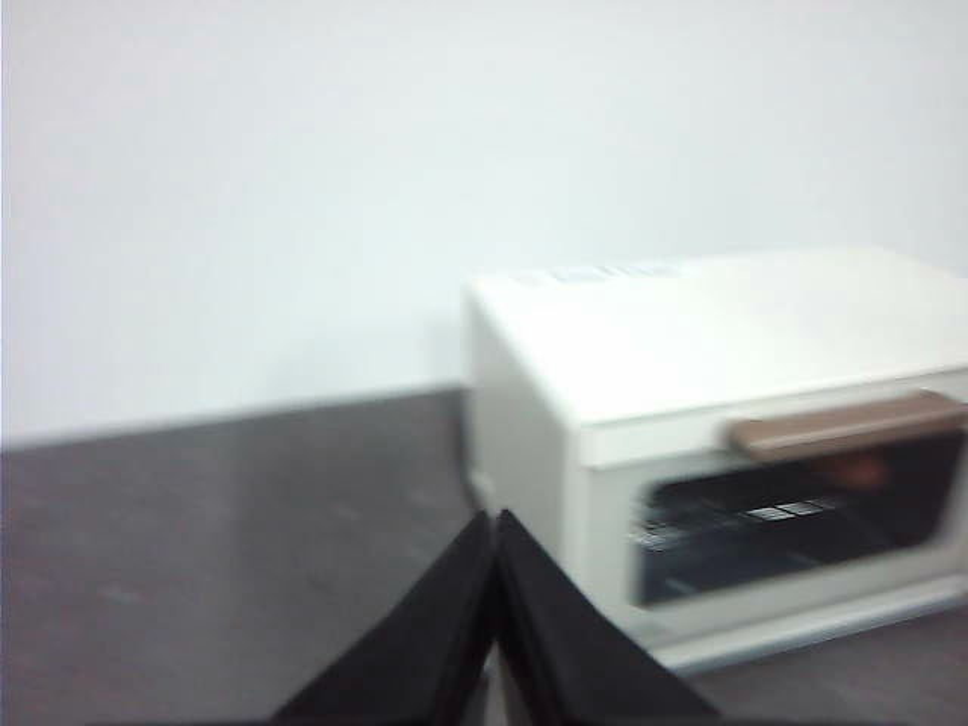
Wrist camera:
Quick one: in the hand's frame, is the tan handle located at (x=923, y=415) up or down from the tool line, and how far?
It's 77 mm down in the gripper's frame.
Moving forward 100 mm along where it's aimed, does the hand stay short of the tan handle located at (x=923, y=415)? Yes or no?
yes
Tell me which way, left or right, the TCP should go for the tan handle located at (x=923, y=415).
Confirmed: right.
